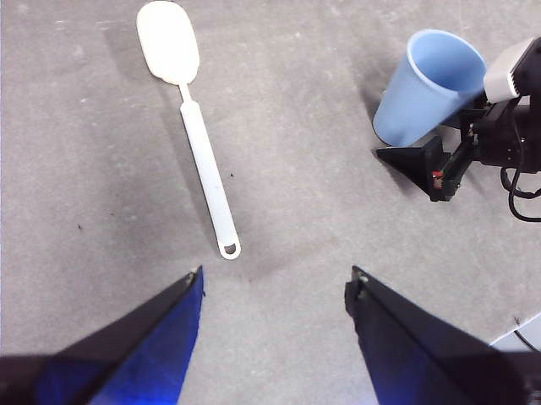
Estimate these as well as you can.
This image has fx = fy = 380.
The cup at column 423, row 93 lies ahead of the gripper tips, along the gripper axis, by 271 millimetres.
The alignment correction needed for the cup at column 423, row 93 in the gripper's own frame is 136 millimetres right and 41 millimetres up.
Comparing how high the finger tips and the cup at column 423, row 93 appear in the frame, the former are lower.
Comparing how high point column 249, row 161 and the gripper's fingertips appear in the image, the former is higher.
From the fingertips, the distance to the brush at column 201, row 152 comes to 277 millimetres.
